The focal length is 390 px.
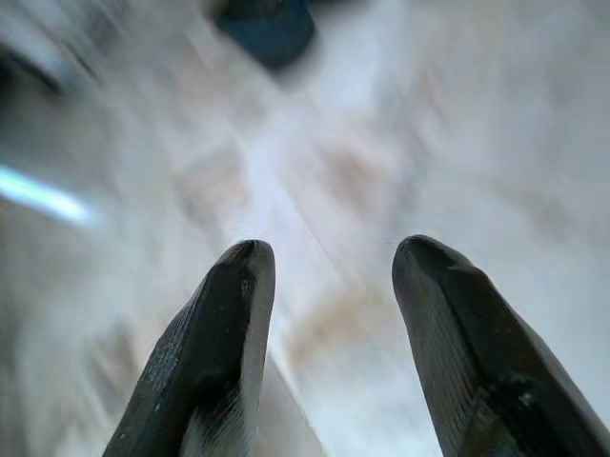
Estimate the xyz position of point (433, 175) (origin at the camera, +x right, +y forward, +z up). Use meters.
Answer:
(0.310, 0.954, 0.142)

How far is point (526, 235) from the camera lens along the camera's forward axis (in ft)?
2.76

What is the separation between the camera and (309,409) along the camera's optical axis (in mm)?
901

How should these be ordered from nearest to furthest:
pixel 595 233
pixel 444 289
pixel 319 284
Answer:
pixel 444 289 < pixel 595 233 < pixel 319 284

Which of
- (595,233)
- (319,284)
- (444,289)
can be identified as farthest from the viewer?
(319,284)

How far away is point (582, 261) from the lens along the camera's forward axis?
0.81 metres

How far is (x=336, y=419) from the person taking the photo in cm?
85.2

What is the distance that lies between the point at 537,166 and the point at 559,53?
27.9cm

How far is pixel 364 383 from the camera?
2.769ft

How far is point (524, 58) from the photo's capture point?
3.048ft

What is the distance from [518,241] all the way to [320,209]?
1.694 feet

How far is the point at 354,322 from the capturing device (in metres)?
0.91

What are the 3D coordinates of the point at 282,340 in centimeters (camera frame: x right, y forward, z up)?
(-6.5, 102.8, -28.4)

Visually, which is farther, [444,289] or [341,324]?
[341,324]

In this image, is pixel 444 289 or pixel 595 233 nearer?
pixel 444 289

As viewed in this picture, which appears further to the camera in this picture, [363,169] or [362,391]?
[363,169]

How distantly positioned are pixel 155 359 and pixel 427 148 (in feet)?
3.33

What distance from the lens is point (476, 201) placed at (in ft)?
2.91

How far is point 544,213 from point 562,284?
0.504 ft

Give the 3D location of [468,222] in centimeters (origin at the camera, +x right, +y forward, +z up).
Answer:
(36.7, 88.2, 2.5)

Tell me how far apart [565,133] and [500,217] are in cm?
22.8

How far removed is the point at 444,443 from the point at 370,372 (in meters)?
0.82

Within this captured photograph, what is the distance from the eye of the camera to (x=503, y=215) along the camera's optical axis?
86.0 cm
